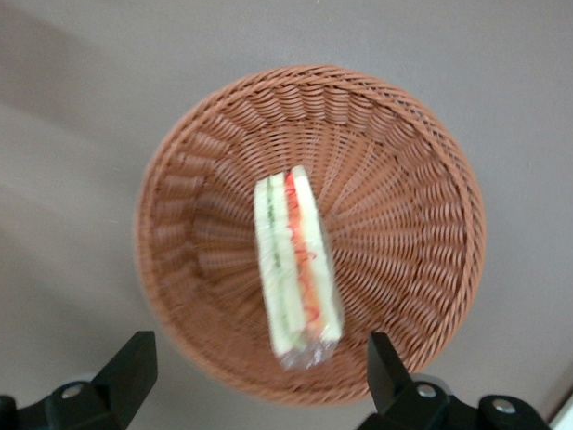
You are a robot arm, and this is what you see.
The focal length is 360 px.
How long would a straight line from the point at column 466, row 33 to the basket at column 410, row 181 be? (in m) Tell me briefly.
~0.137 m
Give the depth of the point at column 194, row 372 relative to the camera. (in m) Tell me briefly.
Approximately 0.385 m.
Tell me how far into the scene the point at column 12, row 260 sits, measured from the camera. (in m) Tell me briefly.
Close to 0.379 m.
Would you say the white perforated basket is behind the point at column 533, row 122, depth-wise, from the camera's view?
I don't see a white perforated basket.
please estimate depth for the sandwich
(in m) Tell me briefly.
I'd estimate 0.258 m.
